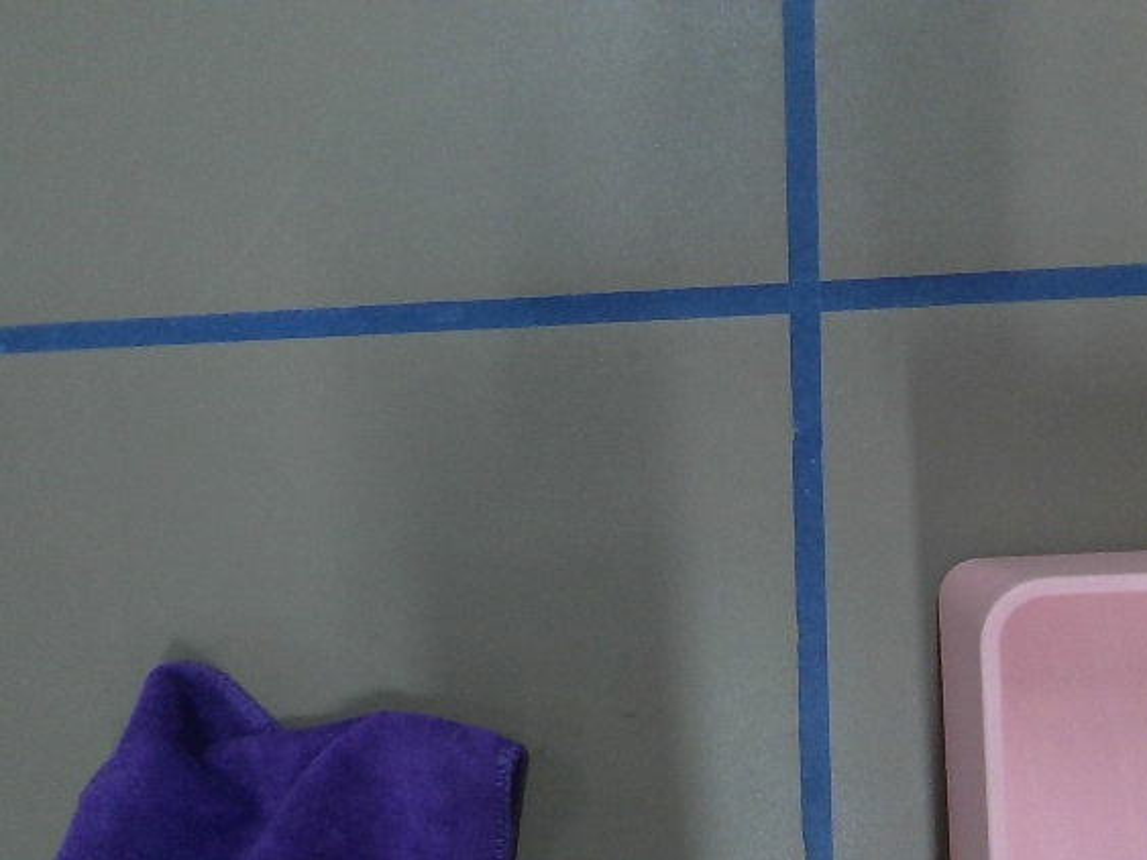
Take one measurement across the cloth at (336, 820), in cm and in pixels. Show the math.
Actual span ≈ 14.0 cm
Endpoints: (74, 820), (516, 820)
Span in pixels = 516 - 74 = 442 px
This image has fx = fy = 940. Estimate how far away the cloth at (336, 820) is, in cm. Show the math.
Depth = focal length * actual span / span in pixels = 940 * 14.0 / 442 = 29.8 cm
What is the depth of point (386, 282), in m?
0.322
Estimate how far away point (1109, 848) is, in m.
0.297
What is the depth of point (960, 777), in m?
0.265
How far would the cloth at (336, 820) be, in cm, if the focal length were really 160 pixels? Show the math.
Depth = focal length * actual span / span in pixels = 160 * 14.0 / 442 = 5.1 cm
